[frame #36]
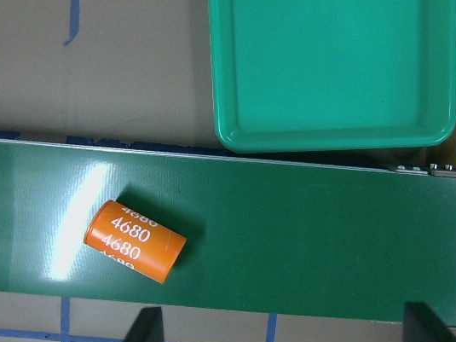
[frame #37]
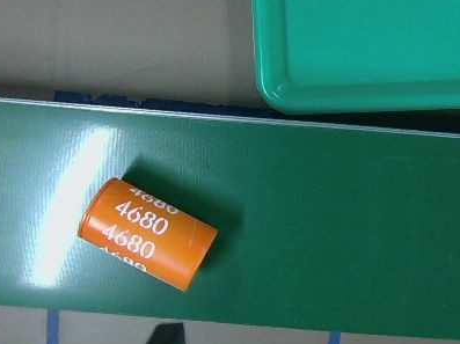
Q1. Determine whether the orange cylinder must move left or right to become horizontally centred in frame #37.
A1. right

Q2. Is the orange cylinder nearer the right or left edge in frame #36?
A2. left

